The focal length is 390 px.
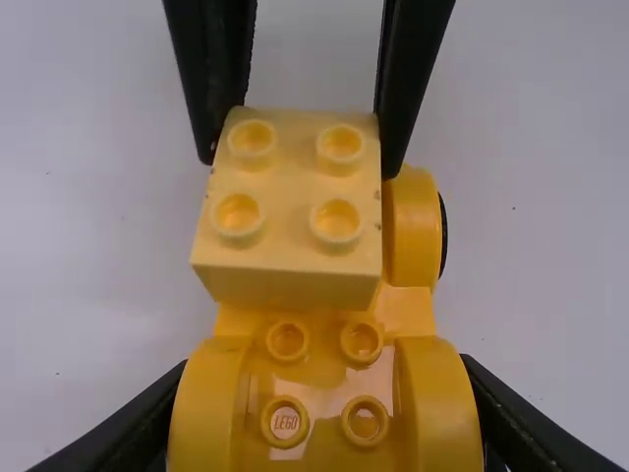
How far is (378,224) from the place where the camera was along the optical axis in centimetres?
7.0

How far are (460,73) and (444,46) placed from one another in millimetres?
18

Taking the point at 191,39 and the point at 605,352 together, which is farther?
the point at 605,352

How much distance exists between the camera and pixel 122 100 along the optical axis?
0.152 m

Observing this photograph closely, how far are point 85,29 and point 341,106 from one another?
12.6 cm

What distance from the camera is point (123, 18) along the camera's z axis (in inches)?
7.00

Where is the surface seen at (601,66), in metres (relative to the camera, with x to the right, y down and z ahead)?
(0.121, -0.075, 0.165)

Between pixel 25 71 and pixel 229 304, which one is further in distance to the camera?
pixel 25 71

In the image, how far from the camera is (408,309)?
9.1cm

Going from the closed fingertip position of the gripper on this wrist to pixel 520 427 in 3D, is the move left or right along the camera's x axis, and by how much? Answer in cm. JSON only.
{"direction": "right", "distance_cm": 3.2}

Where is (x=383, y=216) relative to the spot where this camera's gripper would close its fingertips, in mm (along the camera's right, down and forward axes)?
(15, -40, 2)

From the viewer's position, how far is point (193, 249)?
68 mm

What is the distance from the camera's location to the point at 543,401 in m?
0.100

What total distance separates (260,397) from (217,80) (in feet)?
0.211

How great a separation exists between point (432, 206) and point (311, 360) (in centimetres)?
4.6

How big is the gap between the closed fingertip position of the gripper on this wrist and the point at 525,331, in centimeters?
6.0

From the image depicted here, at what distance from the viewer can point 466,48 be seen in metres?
0.170

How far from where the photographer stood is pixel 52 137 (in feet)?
0.467

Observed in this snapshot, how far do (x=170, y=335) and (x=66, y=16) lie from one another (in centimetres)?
16.8

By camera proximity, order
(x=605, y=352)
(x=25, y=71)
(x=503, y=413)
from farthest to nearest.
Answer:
(x=25, y=71) > (x=605, y=352) > (x=503, y=413)

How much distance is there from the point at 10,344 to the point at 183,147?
0.264ft

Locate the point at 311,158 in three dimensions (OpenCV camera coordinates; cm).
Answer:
(-0.2, -1.6, 7.6)

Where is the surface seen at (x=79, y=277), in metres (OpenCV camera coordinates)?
(-0.074, 0.012, 0.116)

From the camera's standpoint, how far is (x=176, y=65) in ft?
0.532

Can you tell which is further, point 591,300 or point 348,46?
point 348,46

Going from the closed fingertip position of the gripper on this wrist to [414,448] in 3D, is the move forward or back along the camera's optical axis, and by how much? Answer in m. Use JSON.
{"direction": "back", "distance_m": 0.027}

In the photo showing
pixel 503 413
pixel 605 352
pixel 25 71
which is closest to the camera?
pixel 503 413
